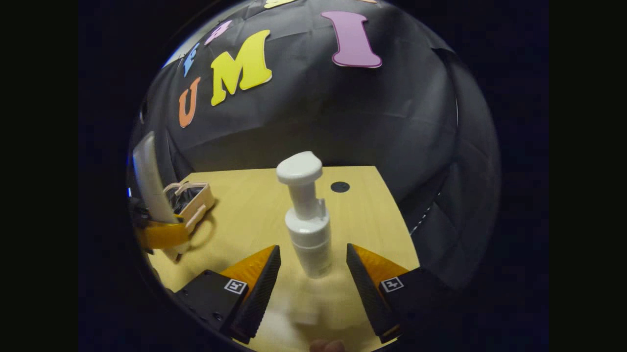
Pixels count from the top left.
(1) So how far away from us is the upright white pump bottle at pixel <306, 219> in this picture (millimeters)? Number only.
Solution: 150
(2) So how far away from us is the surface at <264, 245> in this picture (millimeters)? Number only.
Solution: 307
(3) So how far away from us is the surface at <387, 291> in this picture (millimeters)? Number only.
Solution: 60
